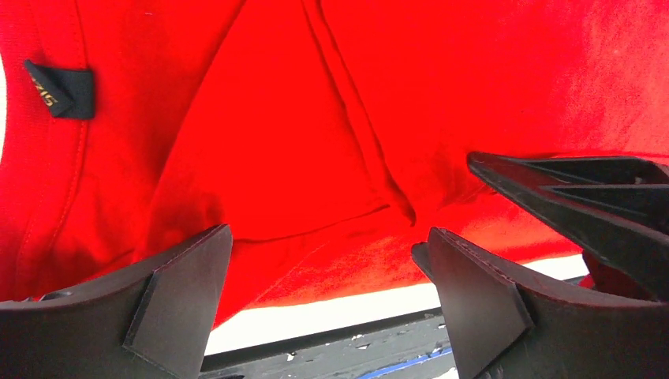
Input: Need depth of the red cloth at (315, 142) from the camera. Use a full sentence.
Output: The range from the camera to the red cloth at (315, 142) is 6.2 inches.
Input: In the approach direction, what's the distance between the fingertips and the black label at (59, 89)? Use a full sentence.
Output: For the fingertips to be even with the black label at (59, 89), the arm must advance 0.5 inches.
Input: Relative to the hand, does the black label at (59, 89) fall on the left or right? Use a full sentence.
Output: The lateral correction needed for the black label at (59, 89) is to the left.
